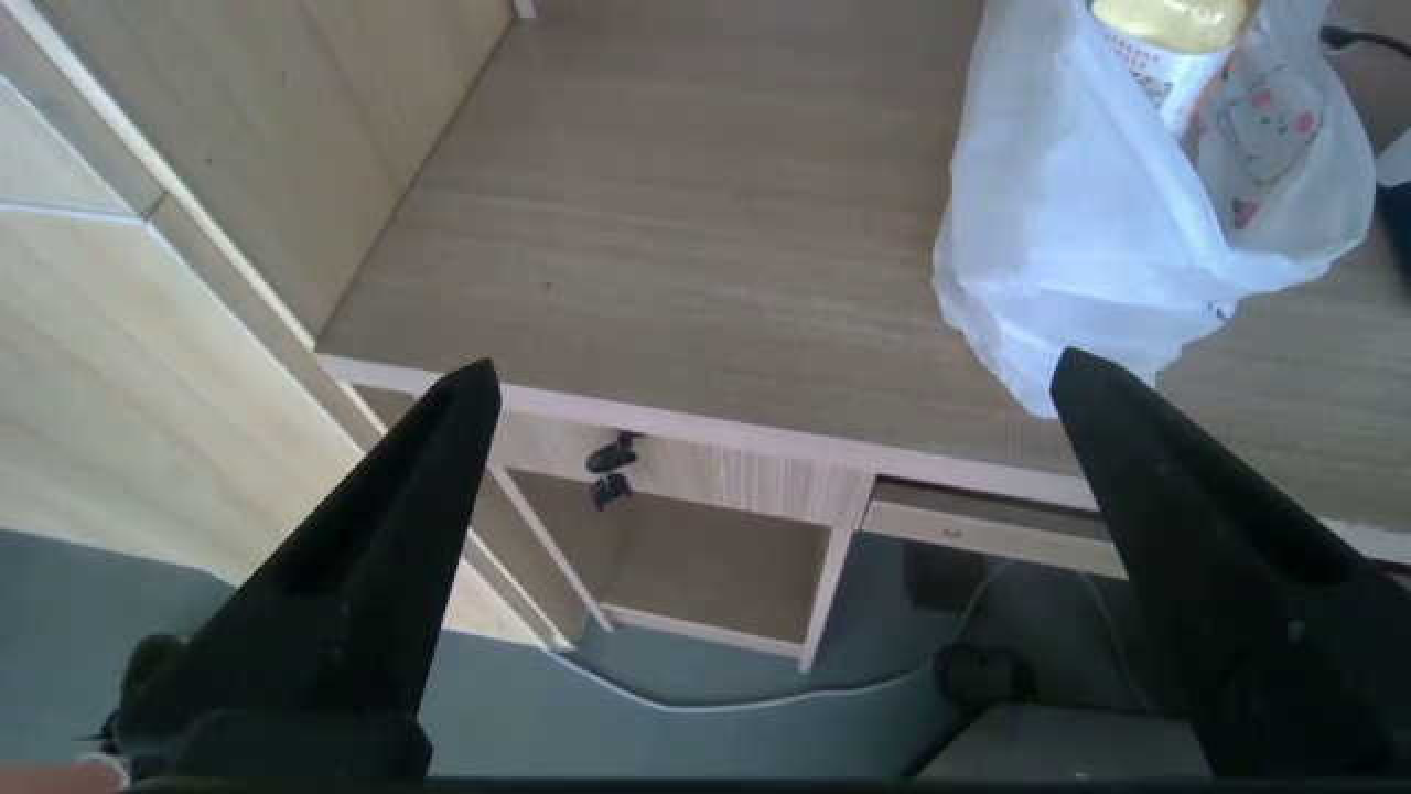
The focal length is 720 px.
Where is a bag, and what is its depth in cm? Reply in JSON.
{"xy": [1110, 243], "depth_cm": 27.6}
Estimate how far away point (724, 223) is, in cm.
44.1
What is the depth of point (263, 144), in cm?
34.7
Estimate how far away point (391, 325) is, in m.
0.410
